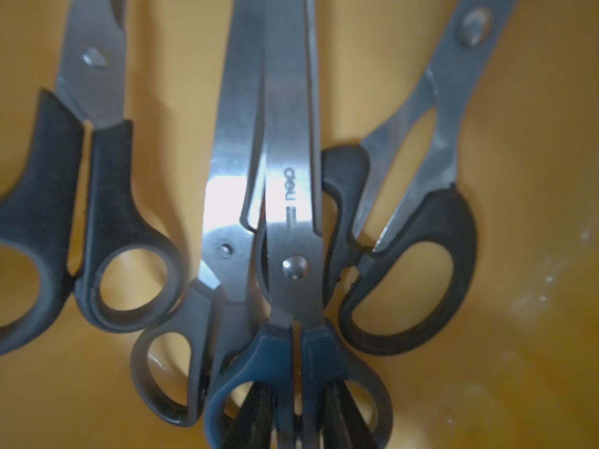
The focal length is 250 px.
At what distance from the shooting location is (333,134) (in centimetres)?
7.9

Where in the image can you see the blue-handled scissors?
(290, 202)

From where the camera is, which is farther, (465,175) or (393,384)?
(393,384)

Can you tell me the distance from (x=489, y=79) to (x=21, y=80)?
13.8cm

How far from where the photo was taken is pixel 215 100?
0.081m

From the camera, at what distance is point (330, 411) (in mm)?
75

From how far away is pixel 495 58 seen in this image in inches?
2.71

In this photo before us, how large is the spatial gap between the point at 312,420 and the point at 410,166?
86 millimetres

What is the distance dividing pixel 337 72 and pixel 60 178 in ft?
0.271

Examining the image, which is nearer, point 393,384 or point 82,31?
point 82,31

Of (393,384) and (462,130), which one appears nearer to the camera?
(462,130)

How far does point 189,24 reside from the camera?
7.6cm

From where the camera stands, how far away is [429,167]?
77 millimetres

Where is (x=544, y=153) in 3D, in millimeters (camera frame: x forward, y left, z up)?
(71, -69, 19)

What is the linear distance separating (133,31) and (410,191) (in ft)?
0.315

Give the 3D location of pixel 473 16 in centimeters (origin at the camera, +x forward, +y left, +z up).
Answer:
(6.5, -4.4, 4.9)

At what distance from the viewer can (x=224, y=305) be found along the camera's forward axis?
0.096m

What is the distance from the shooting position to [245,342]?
0.098m
